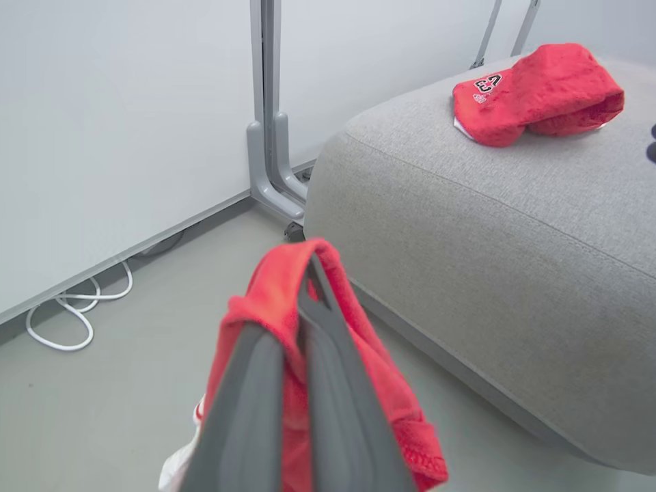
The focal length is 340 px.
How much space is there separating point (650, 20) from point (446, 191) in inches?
44.77

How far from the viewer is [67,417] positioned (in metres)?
0.47

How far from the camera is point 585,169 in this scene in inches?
14.87

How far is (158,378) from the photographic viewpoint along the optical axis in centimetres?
52.3

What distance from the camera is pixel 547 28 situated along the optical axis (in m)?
1.14

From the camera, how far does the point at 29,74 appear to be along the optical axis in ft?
1.23

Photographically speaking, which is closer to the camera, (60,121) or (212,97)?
(60,121)

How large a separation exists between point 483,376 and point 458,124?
330 mm

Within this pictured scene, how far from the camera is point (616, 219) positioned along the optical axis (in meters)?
0.33

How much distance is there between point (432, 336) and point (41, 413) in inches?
23.39

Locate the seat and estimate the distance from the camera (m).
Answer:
(514,238), 0.356 m

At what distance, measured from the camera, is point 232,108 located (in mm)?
638

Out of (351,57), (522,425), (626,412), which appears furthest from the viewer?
(351,57)

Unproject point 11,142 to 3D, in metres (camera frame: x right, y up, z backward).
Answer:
(-0.419, 0.137, -0.393)

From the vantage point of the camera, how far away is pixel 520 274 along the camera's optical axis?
358 mm

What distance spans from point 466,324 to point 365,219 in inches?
7.31

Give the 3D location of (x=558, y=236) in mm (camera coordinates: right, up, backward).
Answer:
(226, 10, -339)

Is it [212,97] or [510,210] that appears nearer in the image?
[510,210]
